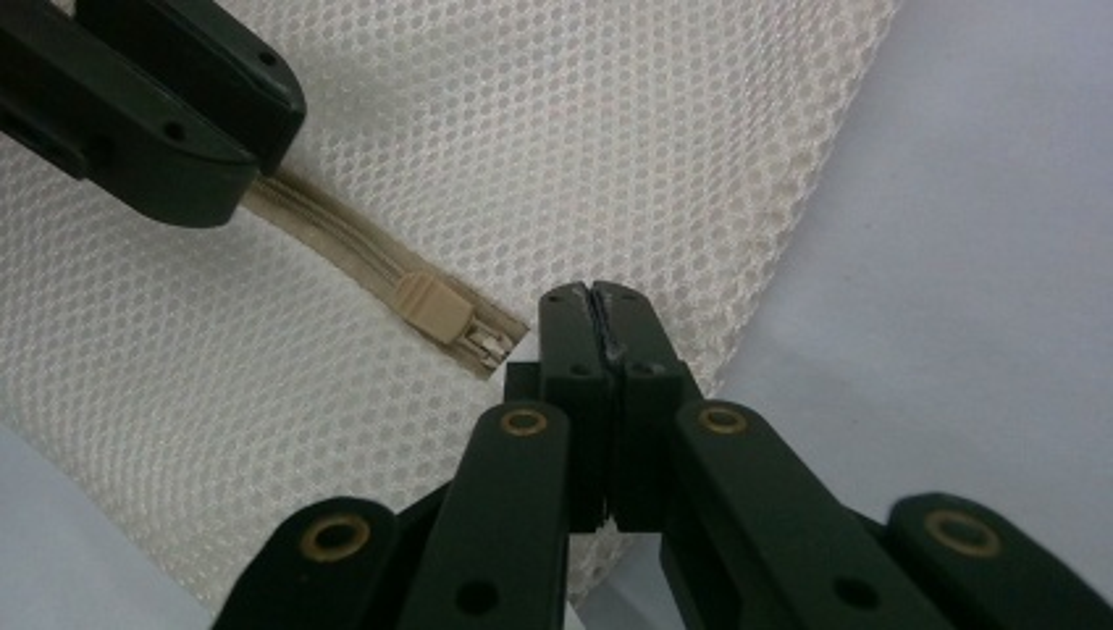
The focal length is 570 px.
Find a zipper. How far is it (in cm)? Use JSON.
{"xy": [439, 305], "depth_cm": 10.6}
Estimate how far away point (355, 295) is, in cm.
11.6
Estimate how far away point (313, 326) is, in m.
0.11
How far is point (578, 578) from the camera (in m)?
0.09
